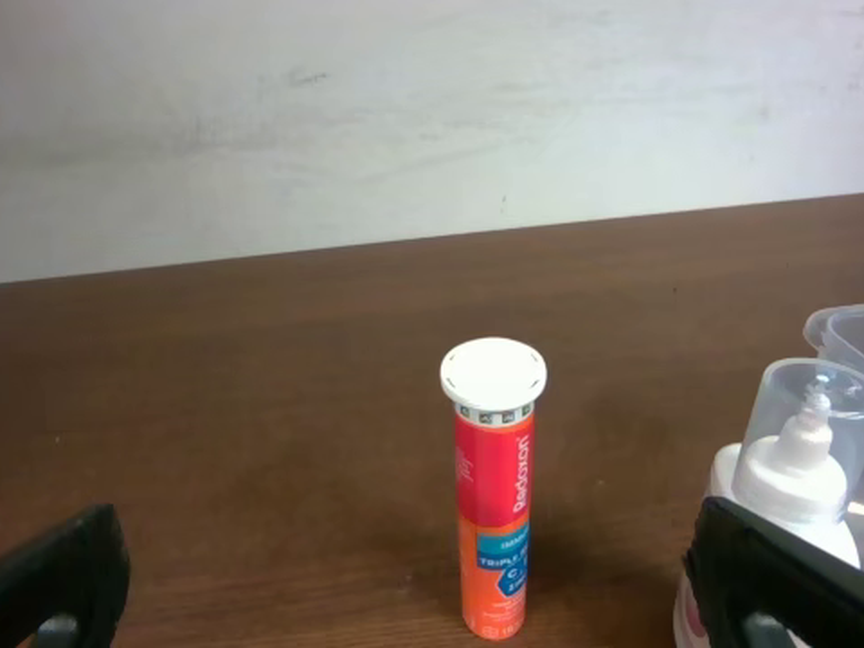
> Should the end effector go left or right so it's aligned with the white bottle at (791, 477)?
right
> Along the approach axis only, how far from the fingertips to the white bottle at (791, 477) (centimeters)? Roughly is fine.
about 8 centimeters
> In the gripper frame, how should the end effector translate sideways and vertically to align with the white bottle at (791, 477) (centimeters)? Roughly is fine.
right by 12 centimeters, then down by 5 centimeters
